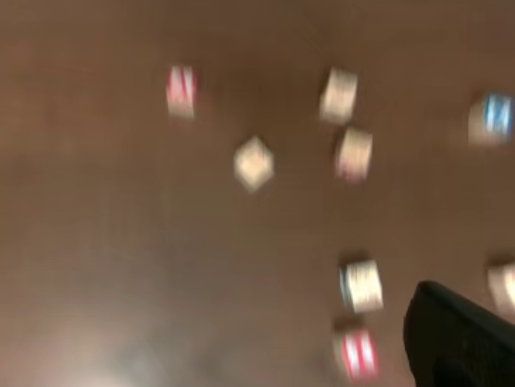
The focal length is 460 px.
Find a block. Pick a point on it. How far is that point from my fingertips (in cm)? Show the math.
Where the fingertips would meet: pixel (186, 303), depth ≈ 9.5 cm
Block: pixel (361, 283), depth ≈ 45.1 cm
Forward = object depth - fingertip depth = 45.1 - 9.5 = 35.6 cm
Right of the fingertips ≈ 17.0 cm
Down from the fingertips ≈ 10.7 cm
Total distance = sqrt(forward^2 + right^2 + down^2) = sqrt(35.6^2 + 17.0^2 + 10.7^2) = 40.9 cm
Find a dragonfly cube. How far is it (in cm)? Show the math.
Pixel: (182, 82)
Edges: (181, 67), (181, 116)
Span in pixels = 116 - 67 = 49 px
Real span ≈ 5.7 cm
Depth = focal length * real span / span in pixels = 460 * 5.7 / 49 = 53.5 cm
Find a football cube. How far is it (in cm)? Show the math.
Pixel: (354, 149)
Edges: (348, 179), (358, 131)
Span in pixels = sqrt((358 - 348)^2 + (179 - 131)^2) = 49 px
Real span ≈ 5.6 cm
Depth = focal length * real span / span in pixels = 460 * 5.6 / 49 = 52.6 cm
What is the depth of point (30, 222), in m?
0.50
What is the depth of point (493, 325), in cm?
7.2
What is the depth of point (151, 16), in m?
0.56
